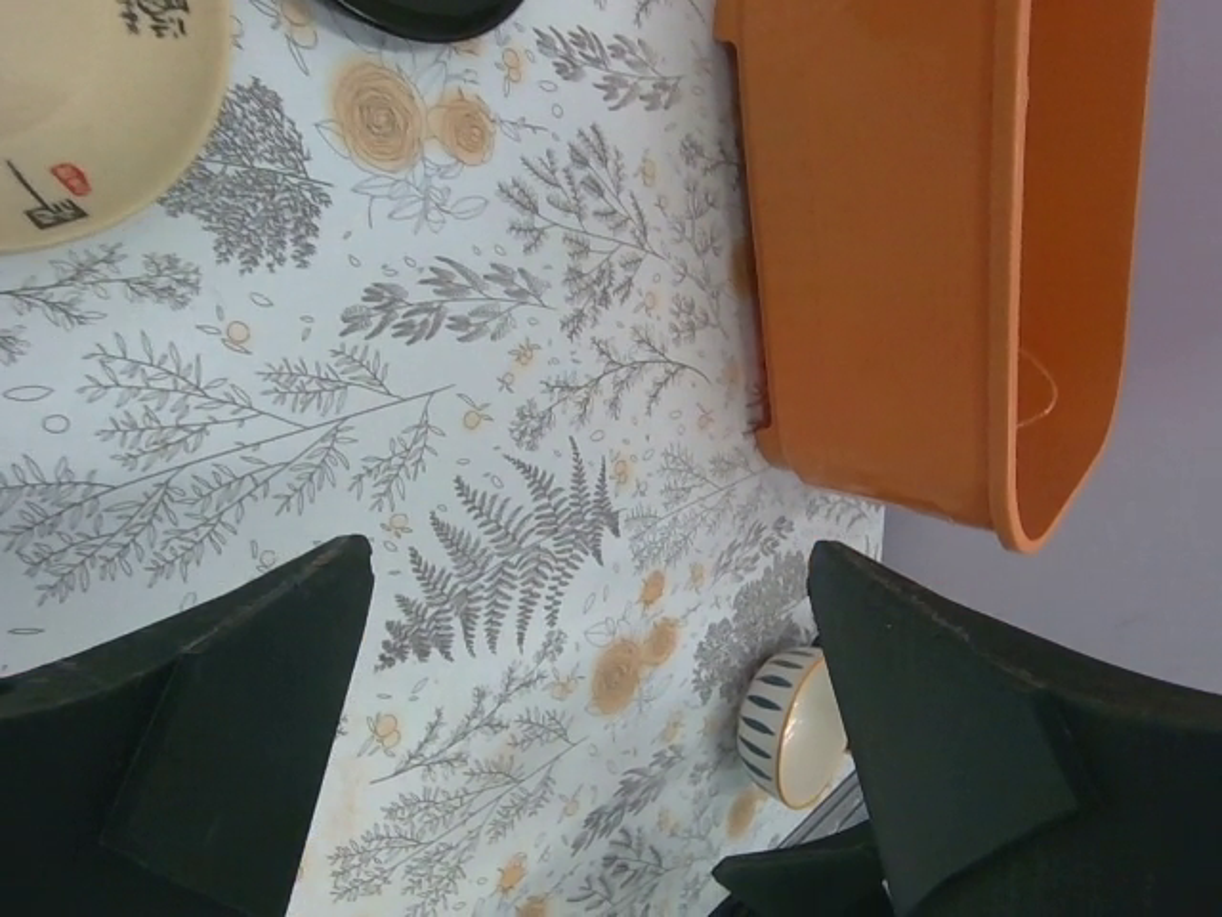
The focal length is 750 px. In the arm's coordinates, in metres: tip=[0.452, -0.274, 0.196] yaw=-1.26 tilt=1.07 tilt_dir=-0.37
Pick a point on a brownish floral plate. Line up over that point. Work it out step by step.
Brownish floral plate: at (111, 85)
Where the gripper would land: (228, 474)
Offset right in the image ≈ -0.031 m
Offset up in the image ≈ 0.121 m
Image right, in the arm's axes = (cos(yaw), sin(yaw)) = (cos(-1.26), sin(-1.26)) = (0.306, -0.952)
Image up, in the arm's axes = (-sin(yaw), cos(yaw)) = (0.952, 0.306)
Move = offset right × image right + offset up × image up = -0.031 × (0.306, -0.952) + 0.121 × (0.952, 0.306) = (0.106, 0.067) m
Target = tip + move = (0.452, -0.274) + (0.106, 0.067) = (0.558, -0.207) m
Length of the move = √(0.106² + 0.067²) = 0.125 m
Lined up to begin with (within 0.02 m)? 0.125 ≥ 0.02, so no
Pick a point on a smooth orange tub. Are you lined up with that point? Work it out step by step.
Smooth orange tub: at (944, 151)
Where the gripper would land: (228, 474)
Offset right in the image ≈ 0.269 m
Offset up in the image ≈ 0.138 m
Image right, in the arm's axes = (cos(yaw), sin(yaw)) = (cos(-1.26), sin(-1.26)) = (0.306, -0.952)
Image up, in the arm's axes = (-sin(yaw), cos(yaw)) = (0.952, 0.306)
Move = offset right × image right + offset up × image up = 0.269 × (0.306, -0.952) + 0.138 × (0.952, 0.306) = (0.214, -0.214) m
Target = tip + move = (0.452, -0.274) + (0.214, -0.214) = (0.666, -0.488) m
Length of the move = √(0.214² + (-0.214)²) = 0.303 m
Lined up (within 0.02 m)? 0.303 ≥ 0.02, so no
